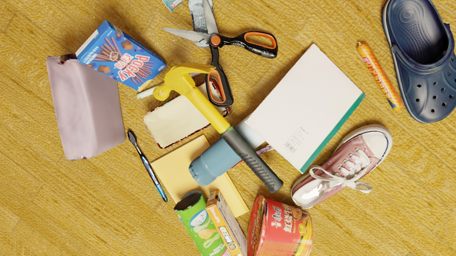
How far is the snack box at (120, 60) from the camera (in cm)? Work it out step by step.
Edges: (90, 35), (153, 79)
Actual size parallel to the image plane ≈ 14.6 cm
Size in the image = √((153 − 90)² + (79 − 35)²) = 77 px
Focal length ≈ 330 px
Depth = focal length × actual size ÷ size in the image = 330 × 14.6 ÷ 77 = 62.6 cm
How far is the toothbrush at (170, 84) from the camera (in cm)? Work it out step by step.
Edges: (136, 97), (214, 67)
Actual size parallel to the image plane ≈ 17.5 cm
Size in the image = √((214 − 136)² + (97 − 67)²) = 84 px
Depth = focal length × actual size ÷ size in the image = 330 × 17.5 ÷ 84 = 68.8 cm
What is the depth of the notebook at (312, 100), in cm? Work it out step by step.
Edges: (340, 70), (273, 148)
Actual size parallel to the image plane ≈ 19.9 cm
Size in the image = √((340 − 273)² + (148 − 70)²) = 103 px
Depth = focal length × actual size ÷ size in the image = 330 × 19.9 ÷ 103 = 63.8 cm
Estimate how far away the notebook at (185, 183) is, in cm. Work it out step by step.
Edges: (190, 141), (236, 217)
Actual size parallel to the image plane ≈ 20.2 cm
Size in the image = √((236 − 190)² + (217 − 141)²) = 89 px
Depth = focal length × actual size ÷ size in the image = 330 × 20.2 ÷ 89 = 74.9 cm
